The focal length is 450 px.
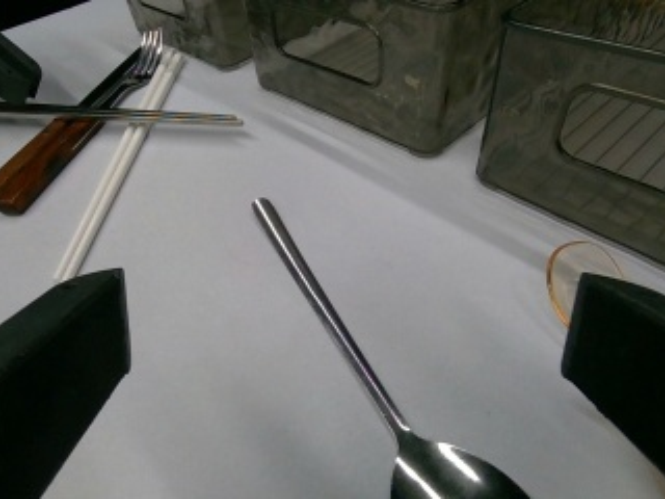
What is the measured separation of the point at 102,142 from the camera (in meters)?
0.28

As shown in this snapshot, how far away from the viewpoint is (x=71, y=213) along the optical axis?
0.24 metres

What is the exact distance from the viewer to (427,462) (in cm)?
14.0

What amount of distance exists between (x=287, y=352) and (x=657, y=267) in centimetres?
14.8

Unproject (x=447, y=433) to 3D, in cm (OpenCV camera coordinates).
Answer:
(3.6, 5.9, 14.7)

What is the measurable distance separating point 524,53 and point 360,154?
9.7cm

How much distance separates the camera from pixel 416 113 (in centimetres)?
22.9

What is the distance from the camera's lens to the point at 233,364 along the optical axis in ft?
0.55

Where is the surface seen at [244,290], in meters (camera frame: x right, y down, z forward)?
(-0.038, 0.017, 0.193)

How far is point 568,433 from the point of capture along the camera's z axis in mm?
144

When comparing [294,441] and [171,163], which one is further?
[171,163]

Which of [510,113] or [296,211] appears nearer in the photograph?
[510,113]

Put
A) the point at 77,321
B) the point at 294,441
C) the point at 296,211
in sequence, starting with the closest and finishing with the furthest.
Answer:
1. the point at 77,321
2. the point at 294,441
3. the point at 296,211

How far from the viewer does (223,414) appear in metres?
0.15

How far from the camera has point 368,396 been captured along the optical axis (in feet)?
0.52

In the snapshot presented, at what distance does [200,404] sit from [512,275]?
0.429ft
